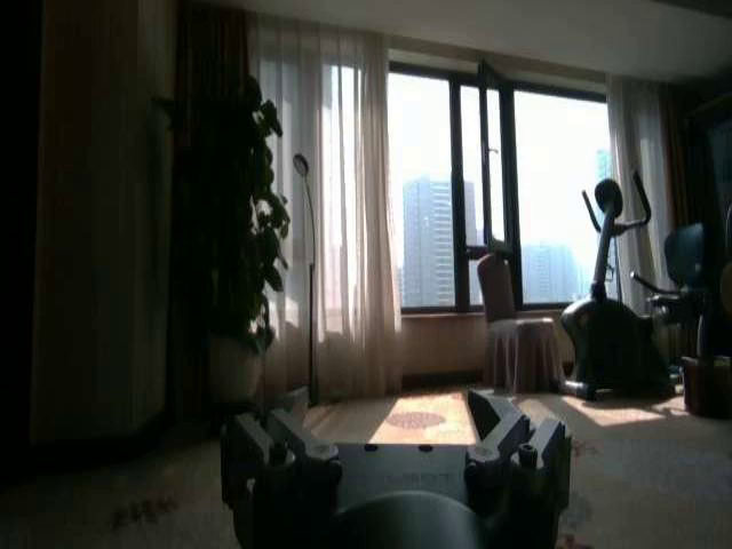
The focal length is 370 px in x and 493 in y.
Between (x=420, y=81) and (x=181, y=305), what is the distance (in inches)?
102.98

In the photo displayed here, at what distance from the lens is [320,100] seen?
10.000 ft

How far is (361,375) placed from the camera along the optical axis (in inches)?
113.93

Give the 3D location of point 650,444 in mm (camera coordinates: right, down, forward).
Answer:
(1288, 564, 1697)

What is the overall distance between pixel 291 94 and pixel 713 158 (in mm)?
4196

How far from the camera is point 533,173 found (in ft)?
12.562

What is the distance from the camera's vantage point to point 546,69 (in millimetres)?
3751

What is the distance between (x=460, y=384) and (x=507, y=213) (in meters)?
1.417

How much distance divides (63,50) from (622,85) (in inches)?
186.01

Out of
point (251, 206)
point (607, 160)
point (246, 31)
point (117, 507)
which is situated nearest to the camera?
point (117, 507)

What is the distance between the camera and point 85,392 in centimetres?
170.7

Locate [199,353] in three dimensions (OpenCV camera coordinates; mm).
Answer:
(-1046, 335, 2262)

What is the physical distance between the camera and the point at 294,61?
302.2cm

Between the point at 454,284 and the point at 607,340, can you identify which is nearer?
the point at 607,340

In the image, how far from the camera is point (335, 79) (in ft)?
10.137

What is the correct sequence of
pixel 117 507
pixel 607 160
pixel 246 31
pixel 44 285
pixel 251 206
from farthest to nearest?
1. pixel 607 160
2. pixel 246 31
3. pixel 251 206
4. pixel 44 285
5. pixel 117 507

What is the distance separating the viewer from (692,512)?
1.141 meters

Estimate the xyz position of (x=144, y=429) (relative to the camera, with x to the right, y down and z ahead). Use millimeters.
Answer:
(-1149, 565, 1873)

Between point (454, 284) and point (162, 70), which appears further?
point (454, 284)

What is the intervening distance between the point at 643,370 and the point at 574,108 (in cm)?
228.9

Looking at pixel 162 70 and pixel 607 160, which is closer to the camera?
pixel 162 70

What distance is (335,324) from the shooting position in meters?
2.940

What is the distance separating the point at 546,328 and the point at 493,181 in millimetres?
1276
